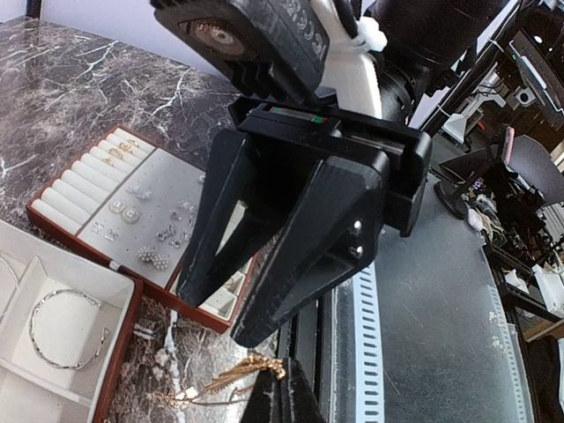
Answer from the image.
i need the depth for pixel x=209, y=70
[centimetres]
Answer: 55.6 cm
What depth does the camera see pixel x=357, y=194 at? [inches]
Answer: 3.9 in
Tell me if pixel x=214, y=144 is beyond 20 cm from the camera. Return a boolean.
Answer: False
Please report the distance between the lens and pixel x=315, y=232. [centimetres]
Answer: 10.2 cm
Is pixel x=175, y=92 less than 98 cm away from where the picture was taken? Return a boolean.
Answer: True
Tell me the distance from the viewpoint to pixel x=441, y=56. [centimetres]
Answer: 12.1 cm
